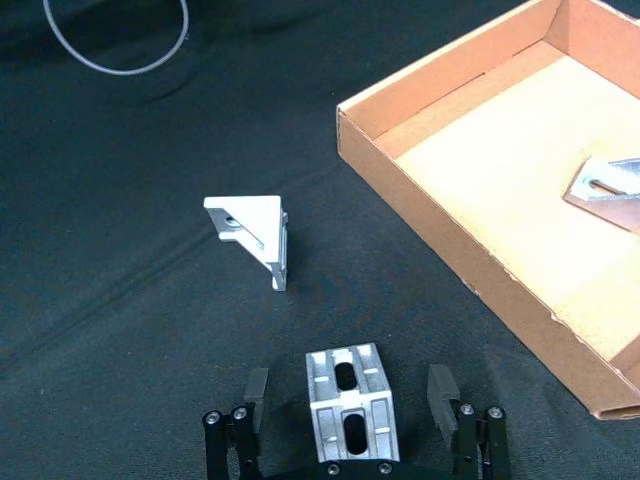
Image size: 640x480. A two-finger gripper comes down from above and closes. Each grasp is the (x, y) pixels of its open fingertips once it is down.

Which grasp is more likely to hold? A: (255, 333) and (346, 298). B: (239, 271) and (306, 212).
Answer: B

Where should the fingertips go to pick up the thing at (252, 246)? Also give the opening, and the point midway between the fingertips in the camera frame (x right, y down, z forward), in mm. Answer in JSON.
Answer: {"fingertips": [[227, 261], [309, 227]], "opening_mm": 48, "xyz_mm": [-27, 2, 217]}

